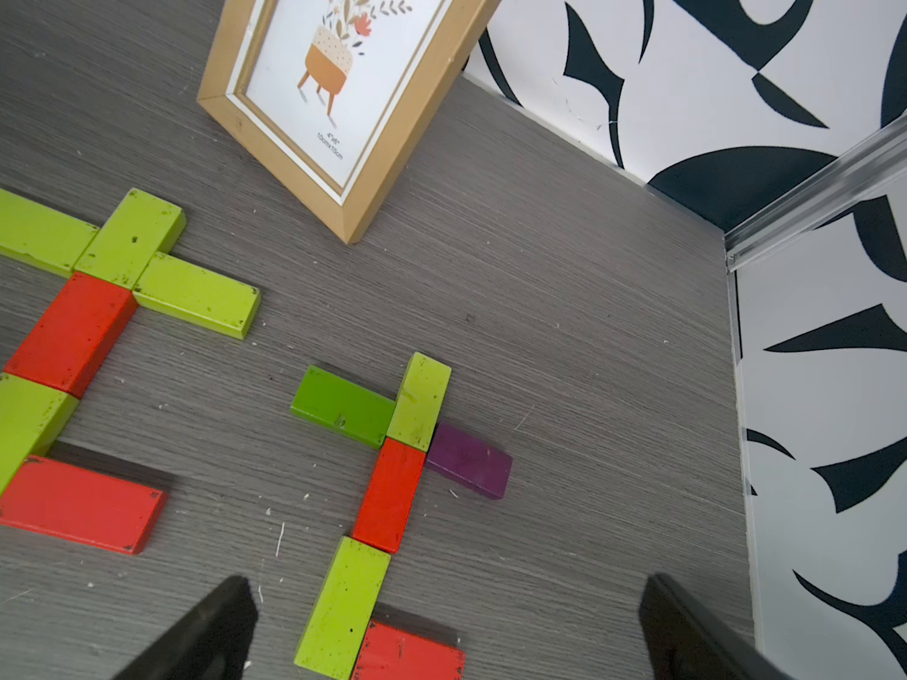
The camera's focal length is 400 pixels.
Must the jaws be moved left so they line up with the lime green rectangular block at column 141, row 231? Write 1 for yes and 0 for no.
1
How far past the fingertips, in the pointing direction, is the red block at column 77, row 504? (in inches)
3.2in
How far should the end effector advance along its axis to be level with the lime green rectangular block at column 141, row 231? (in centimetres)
18.3cm
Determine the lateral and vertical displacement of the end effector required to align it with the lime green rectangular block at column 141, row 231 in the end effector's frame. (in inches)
7.4in to the left and 1.8in up
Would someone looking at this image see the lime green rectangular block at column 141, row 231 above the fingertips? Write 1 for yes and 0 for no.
1
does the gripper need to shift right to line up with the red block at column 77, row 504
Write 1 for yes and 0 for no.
0
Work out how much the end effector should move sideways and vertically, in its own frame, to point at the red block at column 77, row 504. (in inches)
7.2in to the left and 2.1in down
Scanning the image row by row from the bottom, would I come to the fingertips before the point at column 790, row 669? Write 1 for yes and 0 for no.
0
